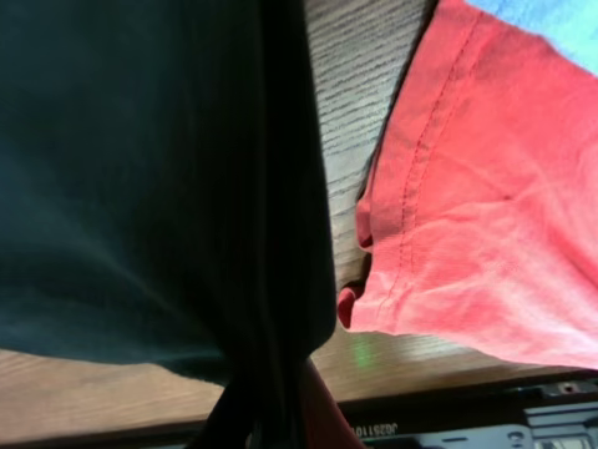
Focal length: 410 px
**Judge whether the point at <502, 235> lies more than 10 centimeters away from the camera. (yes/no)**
yes

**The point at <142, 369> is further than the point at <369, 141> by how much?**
The point at <142, 369> sits 13.4 centimeters further back.

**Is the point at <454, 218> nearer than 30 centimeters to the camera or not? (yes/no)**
yes

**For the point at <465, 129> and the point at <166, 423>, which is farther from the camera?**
The point at <166, 423>.

